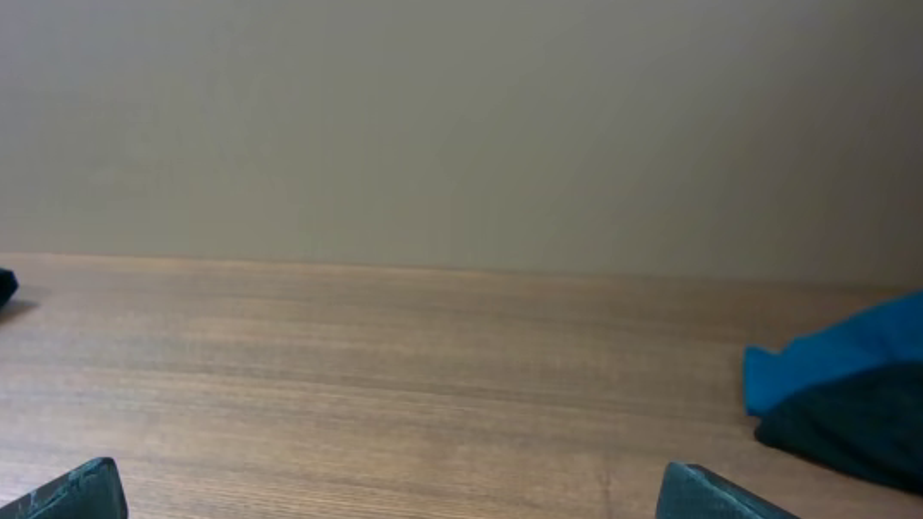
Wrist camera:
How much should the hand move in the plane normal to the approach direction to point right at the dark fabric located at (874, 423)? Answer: Right: 290 millimeters, down: 150 millimeters.
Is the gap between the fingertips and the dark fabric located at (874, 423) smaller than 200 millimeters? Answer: Nope.
